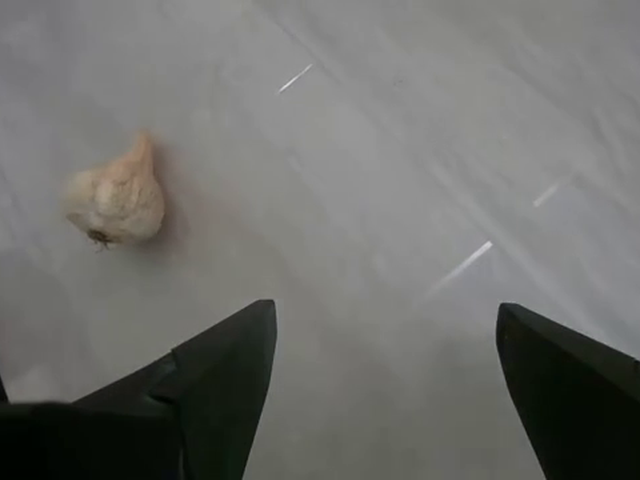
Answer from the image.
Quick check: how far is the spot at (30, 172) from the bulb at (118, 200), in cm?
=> 11.7
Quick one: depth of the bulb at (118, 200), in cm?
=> 19.1
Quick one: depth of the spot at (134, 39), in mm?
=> 275
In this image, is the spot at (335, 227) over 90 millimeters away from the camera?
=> Yes
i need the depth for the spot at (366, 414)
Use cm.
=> 16.8
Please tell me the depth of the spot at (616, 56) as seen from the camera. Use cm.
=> 17.6
